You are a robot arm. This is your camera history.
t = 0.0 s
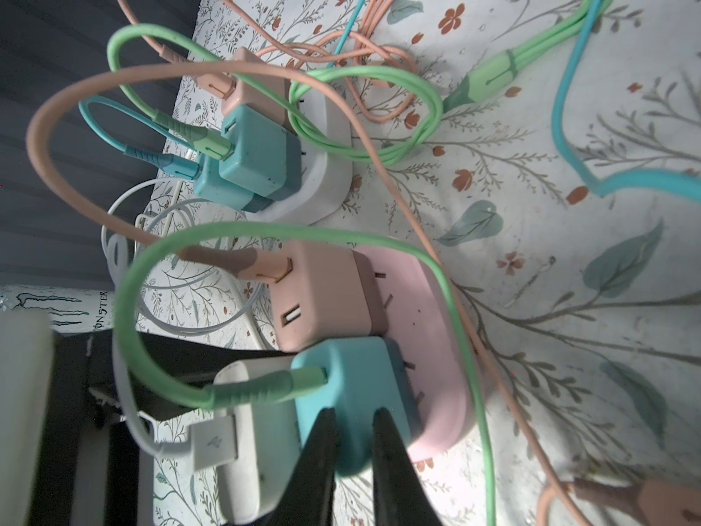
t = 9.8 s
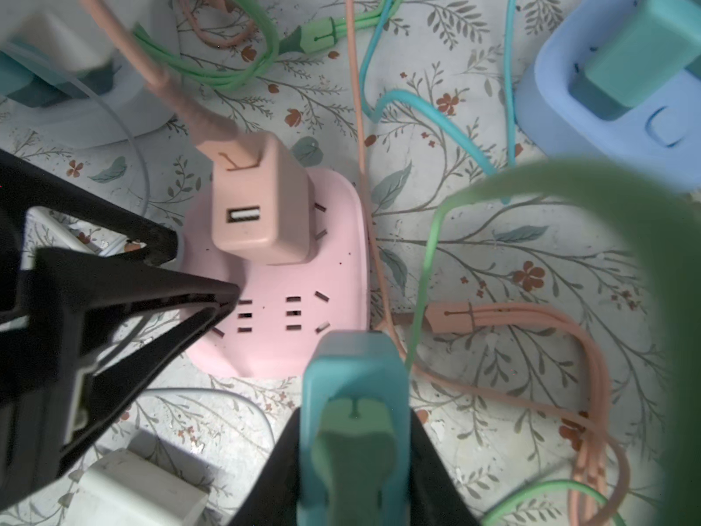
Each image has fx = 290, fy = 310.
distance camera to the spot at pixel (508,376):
0.157 m
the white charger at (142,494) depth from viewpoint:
0.155 m
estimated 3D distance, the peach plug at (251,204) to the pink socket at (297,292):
0.055 m
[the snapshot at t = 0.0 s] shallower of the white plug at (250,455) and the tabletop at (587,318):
The white plug
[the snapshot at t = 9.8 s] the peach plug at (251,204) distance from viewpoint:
0.103 m
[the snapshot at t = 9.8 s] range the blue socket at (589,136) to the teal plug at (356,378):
0.153 m
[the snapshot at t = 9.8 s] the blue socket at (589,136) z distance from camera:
0.136 m
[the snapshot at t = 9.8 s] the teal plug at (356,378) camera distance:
0.069 m
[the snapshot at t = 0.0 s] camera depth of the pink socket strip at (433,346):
0.124 m
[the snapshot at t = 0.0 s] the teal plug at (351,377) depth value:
0.099 m
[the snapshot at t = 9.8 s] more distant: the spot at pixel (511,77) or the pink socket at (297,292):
The spot at pixel (511,77)
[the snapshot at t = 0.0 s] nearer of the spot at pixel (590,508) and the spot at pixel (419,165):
The spot at pixel (590,508)
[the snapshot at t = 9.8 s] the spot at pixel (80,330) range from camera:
0.073 m
